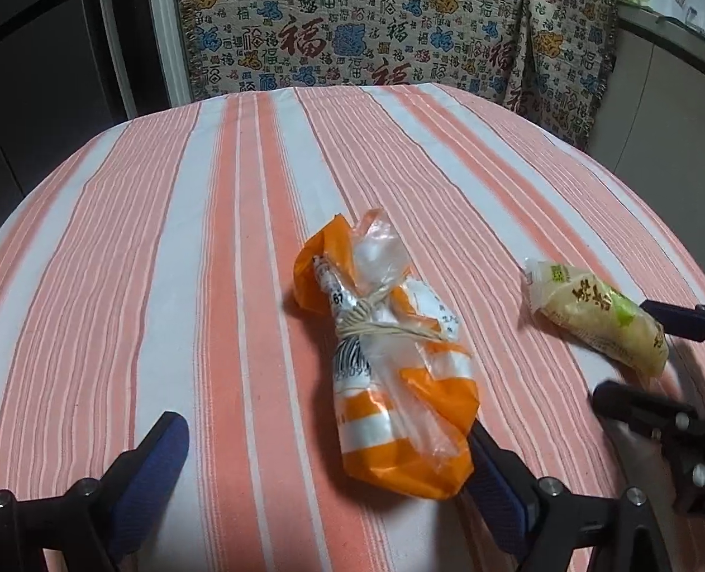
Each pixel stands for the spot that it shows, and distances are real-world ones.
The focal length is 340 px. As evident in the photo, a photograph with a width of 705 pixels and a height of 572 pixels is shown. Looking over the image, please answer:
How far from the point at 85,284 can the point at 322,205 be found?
14.7 centimetres

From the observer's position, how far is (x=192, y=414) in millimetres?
111

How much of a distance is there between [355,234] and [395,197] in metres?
0.089

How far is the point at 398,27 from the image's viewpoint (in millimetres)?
729

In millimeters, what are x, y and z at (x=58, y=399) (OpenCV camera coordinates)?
(-129, 48, 104)

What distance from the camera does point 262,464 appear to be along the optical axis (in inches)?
4.00

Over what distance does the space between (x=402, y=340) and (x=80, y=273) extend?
0.601ft

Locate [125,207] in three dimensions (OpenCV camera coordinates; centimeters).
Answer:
(-15.6, -5.9, 19.7)

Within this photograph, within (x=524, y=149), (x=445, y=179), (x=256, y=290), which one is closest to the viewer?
(x=256, y=290)

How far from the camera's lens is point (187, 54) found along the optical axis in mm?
662

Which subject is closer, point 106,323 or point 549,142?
point 106,323

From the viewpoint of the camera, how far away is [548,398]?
125 millimetres

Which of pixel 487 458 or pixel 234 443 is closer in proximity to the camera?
pixel 487 458

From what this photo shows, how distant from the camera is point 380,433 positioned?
87 millimetres

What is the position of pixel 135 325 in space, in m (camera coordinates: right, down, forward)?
(-0.100, 0.017, 0.135)

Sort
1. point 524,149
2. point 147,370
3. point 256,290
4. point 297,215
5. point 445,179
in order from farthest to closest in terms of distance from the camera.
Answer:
point 524,149 > point 445,179 > point 297,215 > point 256,290 > point 147,370

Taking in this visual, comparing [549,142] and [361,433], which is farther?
[549,142]

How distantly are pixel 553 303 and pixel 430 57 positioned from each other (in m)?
0.956

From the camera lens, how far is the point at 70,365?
0.116m

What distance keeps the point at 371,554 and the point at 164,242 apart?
18.3 cm

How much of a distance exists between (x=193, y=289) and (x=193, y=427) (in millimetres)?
69

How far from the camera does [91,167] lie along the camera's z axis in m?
0.238

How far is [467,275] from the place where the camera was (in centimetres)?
17.0
